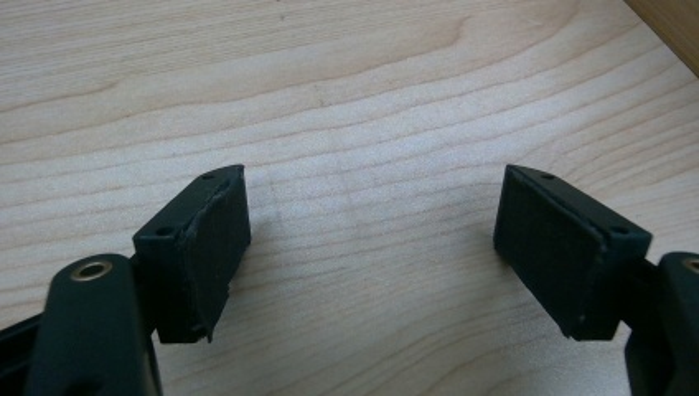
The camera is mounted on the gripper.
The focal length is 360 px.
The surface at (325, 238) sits 13.8 cm from the camera.
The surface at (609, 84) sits 16.7 cm from the camera.
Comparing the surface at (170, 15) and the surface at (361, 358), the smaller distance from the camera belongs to the surface at (361, 358).
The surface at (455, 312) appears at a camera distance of 12.7 cm.
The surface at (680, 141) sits 15.6 cm from the camera.
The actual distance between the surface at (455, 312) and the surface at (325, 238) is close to 5.5 cm.
